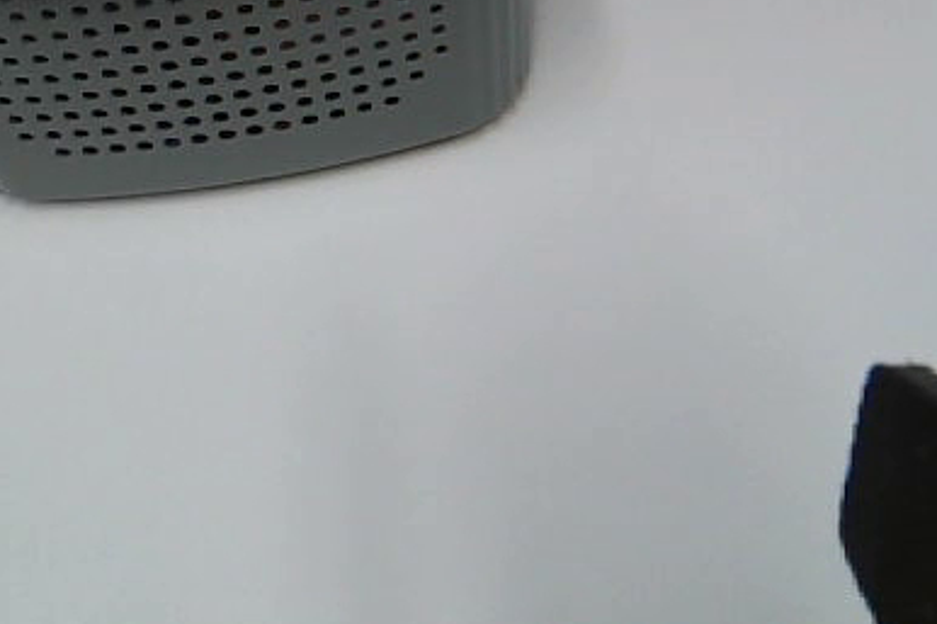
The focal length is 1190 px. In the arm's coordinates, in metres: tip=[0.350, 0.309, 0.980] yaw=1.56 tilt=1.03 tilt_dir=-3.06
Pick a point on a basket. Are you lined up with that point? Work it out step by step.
Basket: at (234, 49)
Spot straight below the gripper: below the picture
Error right in the picture: about -0.070 m
Error up in the picture: about 0.223 m
Picture right, in the arm's axes = (cos(yaw), sin(yaw)) = (cos(1.56), sin(1.56)) = (0.011, 1.000)
Picture up, in the arm's axes = (-sin(yaw), cos(yaw)) = (-1.000, 0.011)
Move = error right * picture right + error up * picture up = -0.070 * (0.011, 1.000) + 0.223 * (-1.000, 0.011) = (-0.224, -0.068) m
New position = tip + move = (0.350, 0.309) + (-0.224, -0.068) = (0.126, 0.241) m
Length of the move = sqrt((-0.224)^2 + (-0.068)^2) = 0.234 m
Lined up (within 0.02 m)? 0.234 >= 0.02, so no
